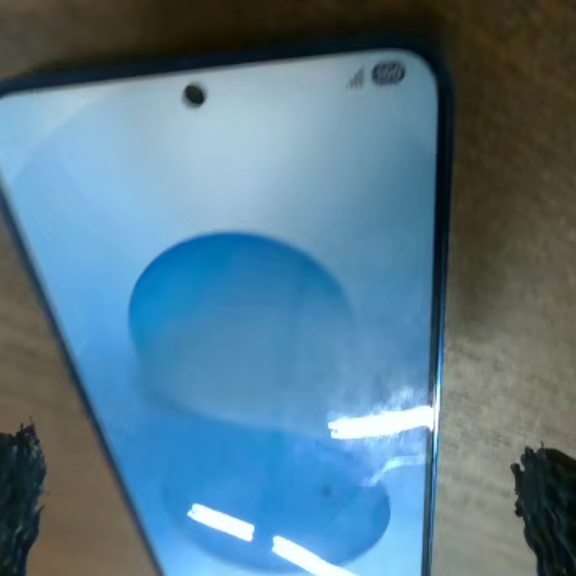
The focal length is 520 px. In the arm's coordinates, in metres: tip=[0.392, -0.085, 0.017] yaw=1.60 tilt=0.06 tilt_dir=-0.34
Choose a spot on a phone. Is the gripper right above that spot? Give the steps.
Phone: pixel (220, 184)
Going straight down, the gripper lands at: (288, 394)
Offset right in the picture ≈ -0.012 m
Offset up in the picture ≈ 0.047 m
Picture right, in the arm's axes = (cos(yaw), sin(yaw)) = (cos(1.60), sin(1.60)) = (-0.029, 1.000)
Picture up, in the arm's axes = (-sin(yaw), cos(yaw)) = (-1.000, -0.029)
Move = offset right × picture right + offset up × picture up = -0.012 × (-0.029, 1.000) + 0.047 × (-1.000, -0.029) = (-0.047, -0.013) m
Target = tip + move = (0.392, -0.085) + (-0.047, -0.013) = (0.345, -0.098) m
Length of the move = √((-0.047)² + (-0.013)²) = 0.049 m
Lined up (within 0.02 m)? 0.049 ≥ 0.02, so no
